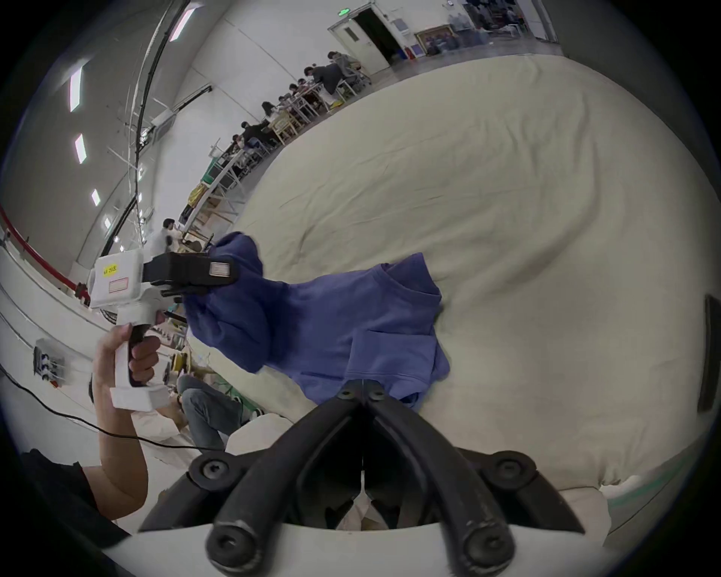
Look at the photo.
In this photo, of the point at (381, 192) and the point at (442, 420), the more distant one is the point at (381, 192).
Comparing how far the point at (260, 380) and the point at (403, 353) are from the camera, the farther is the point at (260, 380).
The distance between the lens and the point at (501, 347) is 7.0 inches.
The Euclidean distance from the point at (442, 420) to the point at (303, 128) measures 239.7 inches.
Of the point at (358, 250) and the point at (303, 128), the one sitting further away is the point at (303, 128).
